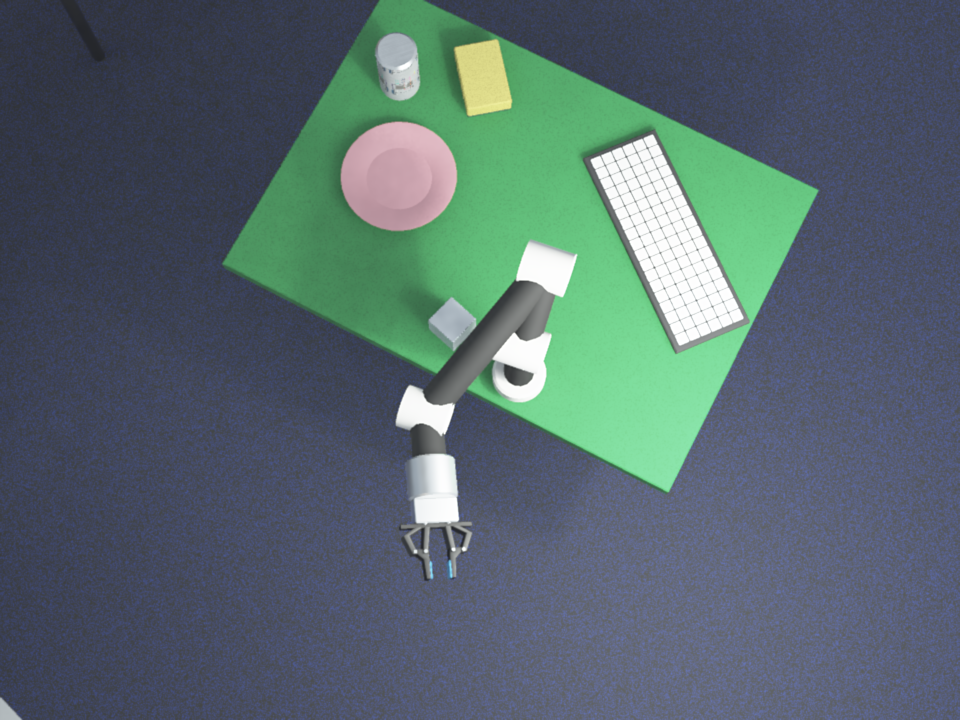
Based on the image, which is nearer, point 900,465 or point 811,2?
point 900,465

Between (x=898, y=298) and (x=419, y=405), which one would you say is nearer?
(x=419, y=405)

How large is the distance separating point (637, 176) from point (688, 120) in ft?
2.855

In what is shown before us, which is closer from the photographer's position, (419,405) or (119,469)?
(419,405)

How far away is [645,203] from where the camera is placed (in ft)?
7.736

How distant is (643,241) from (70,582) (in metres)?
1.397

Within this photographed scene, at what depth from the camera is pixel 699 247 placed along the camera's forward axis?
7.676 feet

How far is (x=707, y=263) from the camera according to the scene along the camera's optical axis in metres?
2.333

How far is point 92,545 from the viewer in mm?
2960

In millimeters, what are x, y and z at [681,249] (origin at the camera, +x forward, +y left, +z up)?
(2339, -323, 177)

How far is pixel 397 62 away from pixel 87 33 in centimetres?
108.5

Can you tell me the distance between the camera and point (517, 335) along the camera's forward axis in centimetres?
209.3

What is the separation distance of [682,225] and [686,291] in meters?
0.110

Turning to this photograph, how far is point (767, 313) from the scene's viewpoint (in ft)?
10.110

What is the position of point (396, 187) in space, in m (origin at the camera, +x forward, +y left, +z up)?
(2.378, 0.136, 0.281)

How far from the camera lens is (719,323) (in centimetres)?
230.9

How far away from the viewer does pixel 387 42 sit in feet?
7.588
